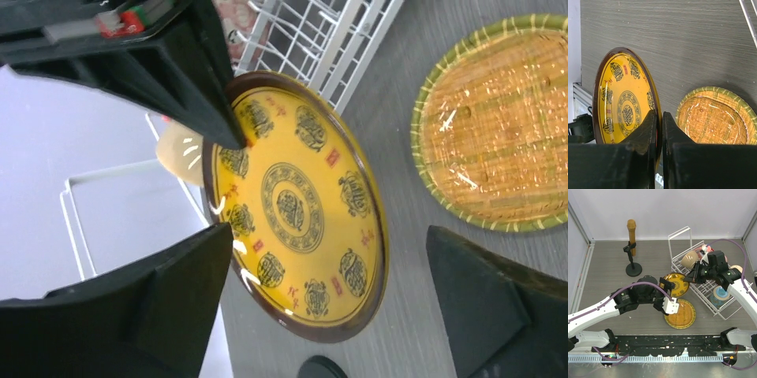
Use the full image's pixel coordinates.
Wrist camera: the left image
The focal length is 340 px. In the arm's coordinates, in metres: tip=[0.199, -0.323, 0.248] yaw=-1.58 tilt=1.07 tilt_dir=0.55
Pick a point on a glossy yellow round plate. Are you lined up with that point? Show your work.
Glossy yellow round plate: at (296, 207)
Where the gripper would land if it went straight down: (359, 226)
Gap right in the image ≈ -0.047 m
Gap up in the image ≈ 0.008 m
Image right, in the arm's axes = (cos(yaw), sin(yaw)) = (cos(-1.58), sin(-1.58)) = (-0.009, -1.000)
Image up, in the arm's axes = (-sin(yaw), cos(yaw)) = (1.000, -0.009)
Move = gap right × image right + gap up × image up = -0.047 × (-0.009, -1.000) + 0.008 × (1.000, -0.009) = (0.008, 0.047) m
Goal = tip + move = (0.199, -0.323) + (0.008, 0.047) = (0.207, -0.276) m
Length of the move = √(0.008² + 0.047²) = 0.048 m
Lined up (within 0.02 m)? 0.048 ≥ 0.02, so no
